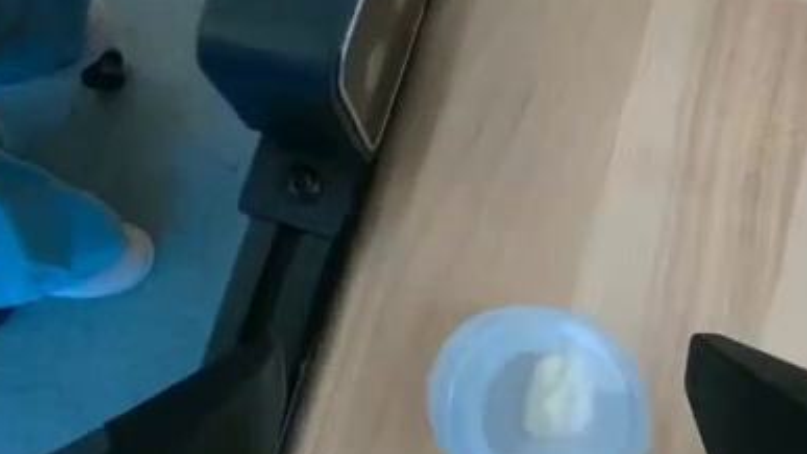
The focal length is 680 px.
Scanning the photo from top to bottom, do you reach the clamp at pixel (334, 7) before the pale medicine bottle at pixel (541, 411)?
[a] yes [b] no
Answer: [a]
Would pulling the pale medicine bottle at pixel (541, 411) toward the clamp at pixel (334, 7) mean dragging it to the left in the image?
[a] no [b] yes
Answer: [b]
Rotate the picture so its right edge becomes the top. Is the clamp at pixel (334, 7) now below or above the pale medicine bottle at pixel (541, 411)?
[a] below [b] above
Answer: [a]
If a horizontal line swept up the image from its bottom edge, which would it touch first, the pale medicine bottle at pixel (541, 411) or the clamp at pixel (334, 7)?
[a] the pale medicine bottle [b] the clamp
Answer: [a]
